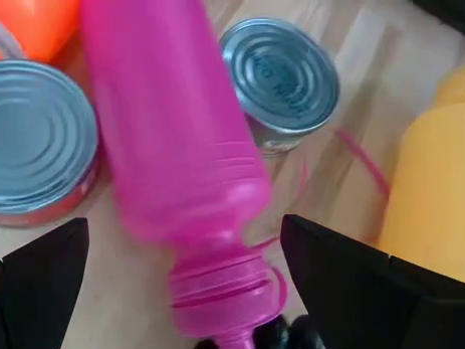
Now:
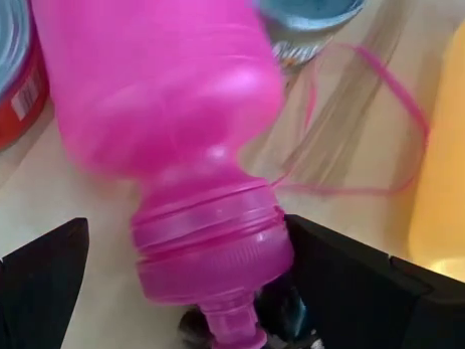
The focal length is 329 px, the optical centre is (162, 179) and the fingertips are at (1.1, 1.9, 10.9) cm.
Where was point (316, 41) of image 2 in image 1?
[298, 139]
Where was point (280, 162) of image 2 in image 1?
[272, 226]
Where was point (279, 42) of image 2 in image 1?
[269, 141]
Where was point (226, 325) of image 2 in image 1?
out of view
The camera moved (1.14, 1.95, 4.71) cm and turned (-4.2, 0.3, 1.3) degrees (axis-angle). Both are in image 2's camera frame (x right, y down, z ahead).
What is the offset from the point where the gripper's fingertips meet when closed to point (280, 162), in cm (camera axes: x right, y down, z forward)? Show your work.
Match in image 1: (272, 226)
Lens distortion: small
Without the rotation = (272, 226) rotated by (4.2, -0.3, -1.3) degrees = (270, 199)
Shift in y = 199 - 162 = 37 px
Pixels from centre = 199 - 179 = 20 px
Depth = (focal length × move down - pixels from centre × move ahead) / shift = (329 × 1.95 - 20 × 4.71) / 37 = (641.55 - 94.2) / 37 = 547.35 / 37 = 14.8 cm
Right of the camera = (x - centre x) × depth / focal length = (280 - 162) × 14.8 / 329 = 5.3 cm
Down from the camera = (y - centre y) × depth / focal length = (162 - 179) × 14.8 / 329 = -0.8 cm
Offset = (right, down, depth) - fingertips = (5.3, -0.8, 14.8) - (1.1, 1.9, 10.9) = (4.2, -2.7, 3.9) cm
Between the fingers? no
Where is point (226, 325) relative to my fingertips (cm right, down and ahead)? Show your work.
Match in image 1: out of view, so can't triangulate
Depth by eye ≈ 9.5 cm
Right of the camera = (x - centre x) × depth / focal length = (226 - 162) × 9.5 / 329 = 1.8 cm
Down from the camera = (y - centre y) × depth / focal length = (325 - 179) × 9.5 / 329 = 4.2 cm
Offset = (right, down, depth) - fingertips = (1.8, 4.2, 9.5) - (1.1, 1.9, 10.9) = (0.7, 2.3, -1.4) cm
Between the fingers? maybe
